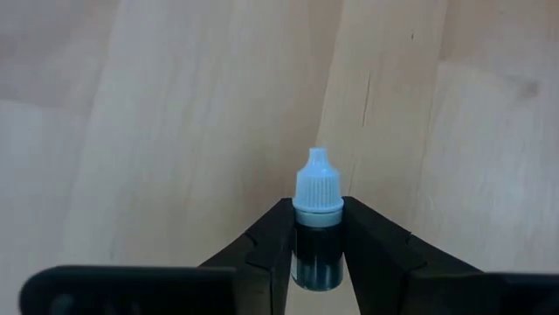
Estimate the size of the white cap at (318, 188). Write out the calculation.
Real size ≈ 2.3 cm
Edges: (318, 213), (319, 148)
Size in pixels = sqrt((319 - 318)^2 + (213 - 148)^2) = 65 px
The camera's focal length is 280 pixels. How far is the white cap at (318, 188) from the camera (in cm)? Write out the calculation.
Depth = focal length * real size / size in pixels = 280 * 2.3 / 65 = 9.9 cm
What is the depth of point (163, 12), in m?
0.124
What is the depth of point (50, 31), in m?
0.121
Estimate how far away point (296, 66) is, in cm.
12.7
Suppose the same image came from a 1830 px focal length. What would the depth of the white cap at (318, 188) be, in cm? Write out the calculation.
Depth = focal length * real size / size in pixels = 1830 * 2.3 / 65 = 64.8 cm
